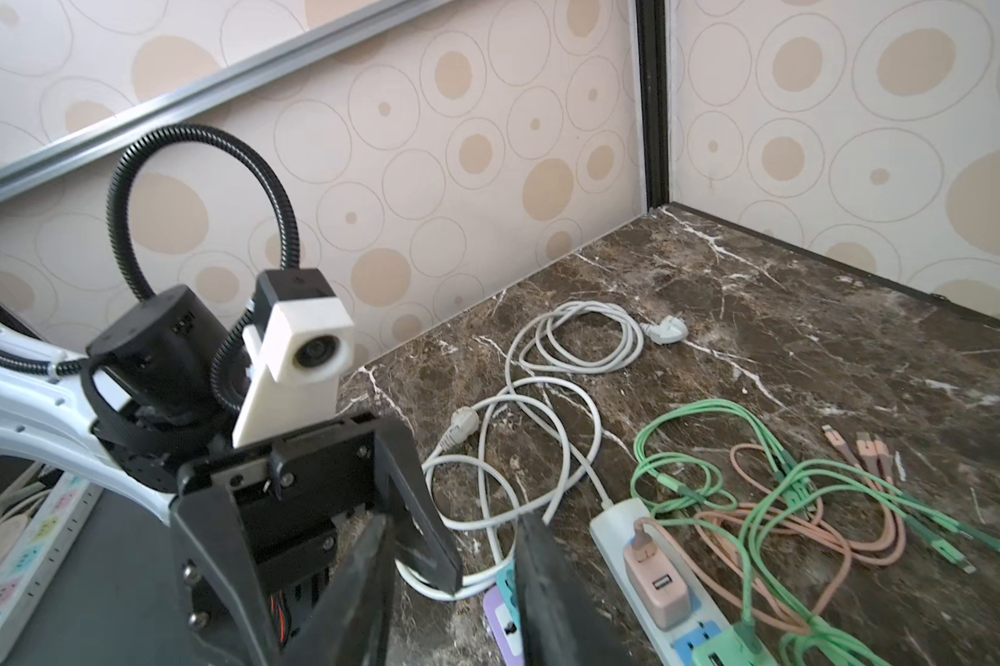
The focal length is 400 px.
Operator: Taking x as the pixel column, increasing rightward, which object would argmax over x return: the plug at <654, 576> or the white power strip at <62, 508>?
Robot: the plug
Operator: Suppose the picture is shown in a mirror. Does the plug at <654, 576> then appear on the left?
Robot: yes
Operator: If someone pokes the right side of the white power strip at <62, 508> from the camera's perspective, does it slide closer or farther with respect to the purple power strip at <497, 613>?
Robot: farther
